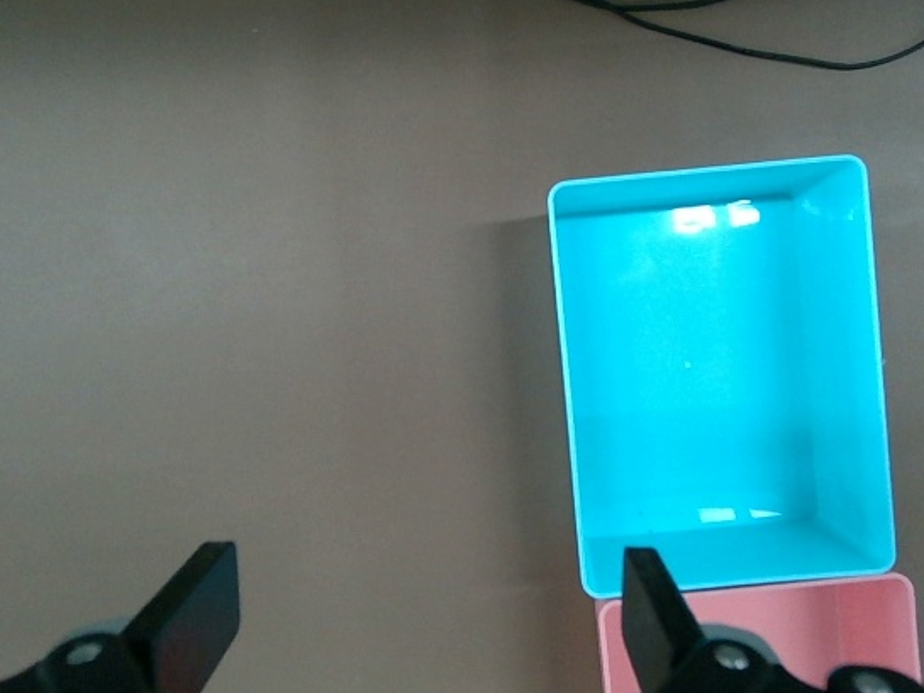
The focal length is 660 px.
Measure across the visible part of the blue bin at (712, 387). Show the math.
Actual size ≈ 25.1 cm
Edges: (565, 391), (883, 363)
Size in pixels = sqrt((883 - 565)^2 + (391 - 363)^2) = 319 px
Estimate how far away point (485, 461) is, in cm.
59.6
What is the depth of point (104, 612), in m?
0.604
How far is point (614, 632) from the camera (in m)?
0.569
